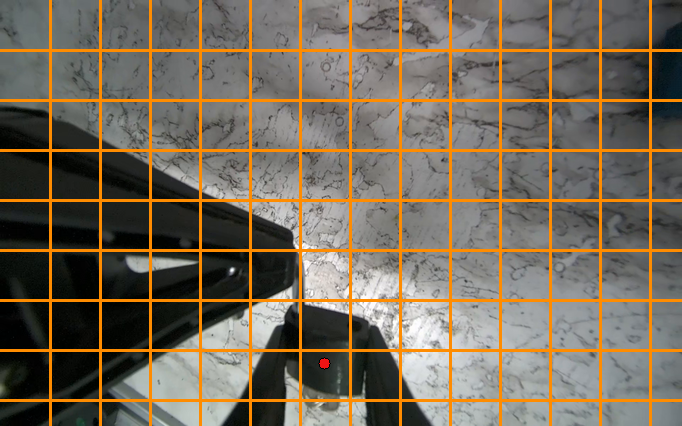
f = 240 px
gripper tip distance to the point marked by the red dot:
0.4 in
